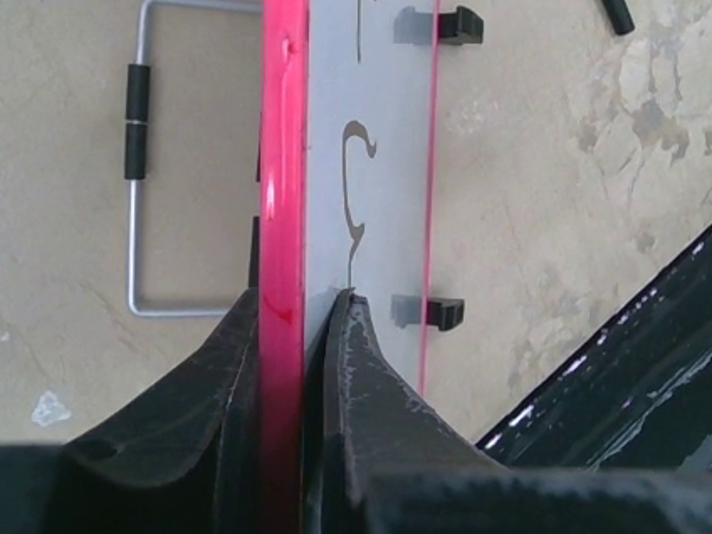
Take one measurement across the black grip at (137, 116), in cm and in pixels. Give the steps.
Actual span ~ 5.3 cm
Edge pixels: (135, 179), (139, 65)
Apparent span = sqrt((139 - 135)**2 + (179 - 65)**2) = 114 px
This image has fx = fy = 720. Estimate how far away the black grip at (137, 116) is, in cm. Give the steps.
Distance = focal length * actual span / apparent span = 720 * 5.3 / 114 = 33.5 cm
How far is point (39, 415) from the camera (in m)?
0.340
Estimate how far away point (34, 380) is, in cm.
33.8
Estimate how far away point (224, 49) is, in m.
0.352
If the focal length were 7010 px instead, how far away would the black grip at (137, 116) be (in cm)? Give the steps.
Distance = focal length * actual span / apparent span = 7010 * 5.3 / 114 = 325.9 cm
